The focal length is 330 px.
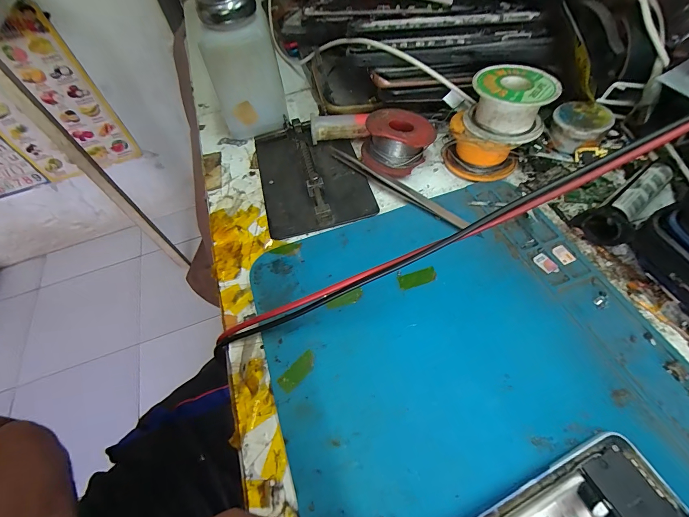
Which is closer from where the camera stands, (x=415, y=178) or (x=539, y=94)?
(x=539, y=94)

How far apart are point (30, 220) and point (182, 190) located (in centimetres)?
63.4

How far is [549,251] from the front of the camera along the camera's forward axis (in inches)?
8.09

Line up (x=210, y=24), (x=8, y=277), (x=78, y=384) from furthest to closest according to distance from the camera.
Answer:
(x=8, y=277) → (x=78, y=384) → (x=210, y=24)

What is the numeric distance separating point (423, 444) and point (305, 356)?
0.07m

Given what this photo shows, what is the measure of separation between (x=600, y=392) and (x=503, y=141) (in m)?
0.16

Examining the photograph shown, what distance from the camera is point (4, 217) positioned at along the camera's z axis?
4.551ft

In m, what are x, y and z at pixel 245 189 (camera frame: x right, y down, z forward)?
(-0.079, -0.055, 0.262)

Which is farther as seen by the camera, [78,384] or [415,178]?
[78,384]

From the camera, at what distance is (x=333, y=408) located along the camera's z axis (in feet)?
0.55

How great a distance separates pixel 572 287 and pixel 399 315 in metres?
0.10

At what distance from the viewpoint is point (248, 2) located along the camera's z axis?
0.738ft

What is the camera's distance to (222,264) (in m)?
0.22

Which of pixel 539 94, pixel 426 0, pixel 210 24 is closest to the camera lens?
pixel 539 94

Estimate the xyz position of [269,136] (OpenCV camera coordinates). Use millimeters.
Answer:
(-66, -106, 289)

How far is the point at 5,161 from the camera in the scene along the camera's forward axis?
4.081 feet

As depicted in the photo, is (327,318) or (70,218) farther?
(70,218)

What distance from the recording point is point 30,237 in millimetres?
1492

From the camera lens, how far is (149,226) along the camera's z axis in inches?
46.69

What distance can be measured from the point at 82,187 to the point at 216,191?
5.111ft

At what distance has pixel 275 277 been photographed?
0.694 feet

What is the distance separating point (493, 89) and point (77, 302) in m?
1.81

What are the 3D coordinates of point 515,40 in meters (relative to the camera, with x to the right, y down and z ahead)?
(0.130, -0.167, 0.253)
